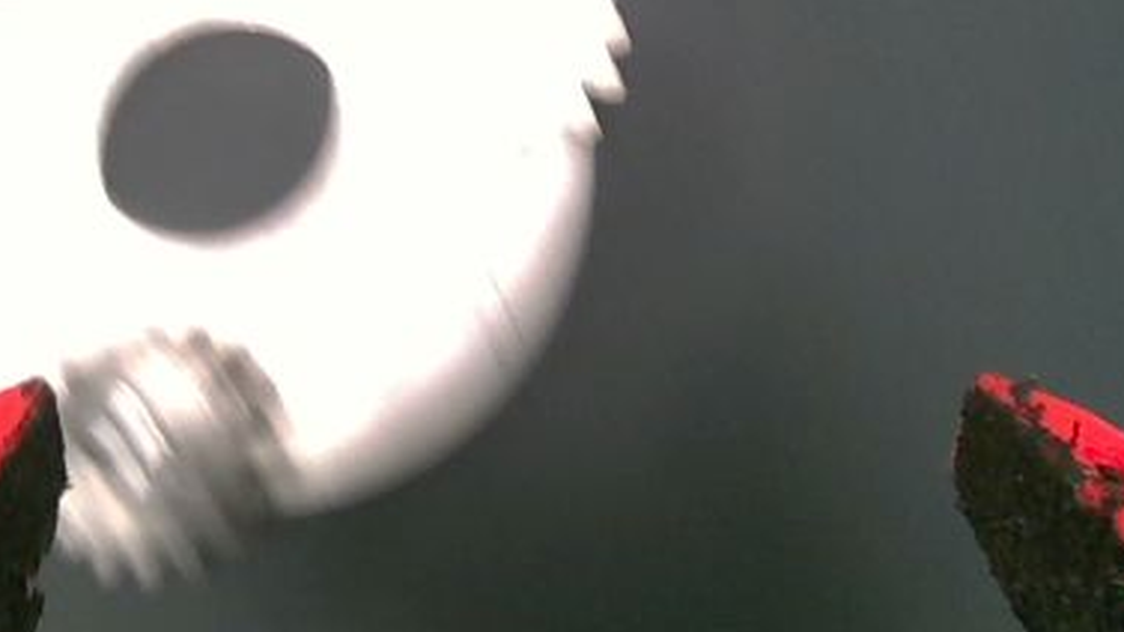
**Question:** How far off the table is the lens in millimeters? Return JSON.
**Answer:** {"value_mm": 218}

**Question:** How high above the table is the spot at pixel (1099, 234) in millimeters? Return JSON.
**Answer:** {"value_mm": 0}

